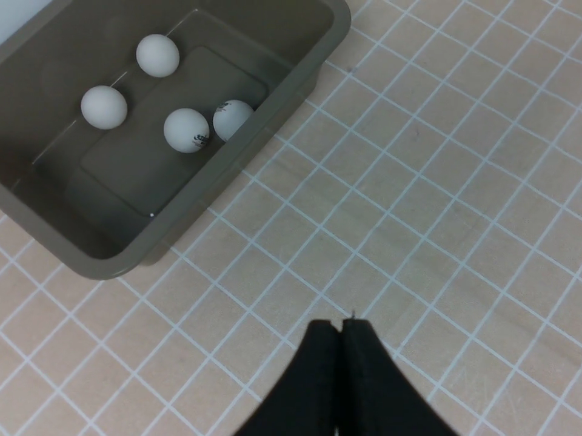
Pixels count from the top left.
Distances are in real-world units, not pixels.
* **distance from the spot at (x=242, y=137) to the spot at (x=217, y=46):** 19 centimetres.
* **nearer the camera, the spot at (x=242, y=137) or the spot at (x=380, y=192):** The spot at (x=242, y=137).
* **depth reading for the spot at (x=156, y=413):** 44 centimetres.
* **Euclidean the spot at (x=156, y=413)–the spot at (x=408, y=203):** 27 centimetres.
